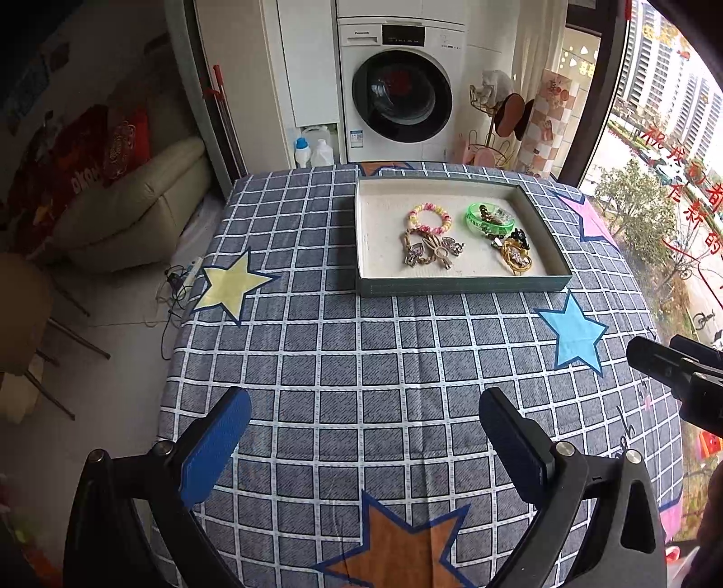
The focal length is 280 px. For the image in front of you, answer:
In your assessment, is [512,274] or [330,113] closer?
[512,274]

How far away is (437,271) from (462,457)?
0.735ft

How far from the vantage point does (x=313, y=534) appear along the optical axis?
0.647ft

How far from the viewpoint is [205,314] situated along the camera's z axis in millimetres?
329

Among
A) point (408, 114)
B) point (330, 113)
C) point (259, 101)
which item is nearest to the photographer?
point (259, 101)

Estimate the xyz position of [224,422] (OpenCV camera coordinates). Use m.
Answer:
(-0.051, 0.042, 0.088)

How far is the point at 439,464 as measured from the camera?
0.756 feet

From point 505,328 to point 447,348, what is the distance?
82 mm

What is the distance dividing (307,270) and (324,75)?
126.5 cm

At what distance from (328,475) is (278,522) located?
0.075 metres

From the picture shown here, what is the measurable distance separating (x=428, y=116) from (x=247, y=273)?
1.172 meters

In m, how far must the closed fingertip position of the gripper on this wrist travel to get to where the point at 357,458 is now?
0.152

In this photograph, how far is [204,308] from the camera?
0.331 m

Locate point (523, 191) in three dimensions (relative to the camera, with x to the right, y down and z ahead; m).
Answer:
(0.277, -0.206, 0.399)

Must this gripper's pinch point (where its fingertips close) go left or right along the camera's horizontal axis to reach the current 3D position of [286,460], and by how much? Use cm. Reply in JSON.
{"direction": "left", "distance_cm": 7.6}

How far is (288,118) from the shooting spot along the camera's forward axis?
1.070 metres

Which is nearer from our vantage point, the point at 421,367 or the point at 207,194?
the point at 421,367

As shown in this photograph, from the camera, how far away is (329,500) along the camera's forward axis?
216 mm

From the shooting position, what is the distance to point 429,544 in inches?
7.38

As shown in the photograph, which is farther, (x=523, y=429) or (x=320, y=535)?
(x=320, y=535)

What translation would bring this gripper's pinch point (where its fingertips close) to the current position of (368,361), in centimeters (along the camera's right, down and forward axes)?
(0.5, 2.0, 16.2)

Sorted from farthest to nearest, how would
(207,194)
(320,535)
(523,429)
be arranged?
(207,194) > (320,535) > (523,429)

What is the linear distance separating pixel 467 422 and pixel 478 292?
0.527 feet

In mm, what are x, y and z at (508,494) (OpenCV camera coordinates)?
(144, 185, 207)

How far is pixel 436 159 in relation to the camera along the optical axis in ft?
4.689

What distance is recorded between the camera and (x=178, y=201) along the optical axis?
2.980ft

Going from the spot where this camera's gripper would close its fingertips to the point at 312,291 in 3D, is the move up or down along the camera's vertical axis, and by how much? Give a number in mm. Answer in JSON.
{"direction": "up", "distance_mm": 57}
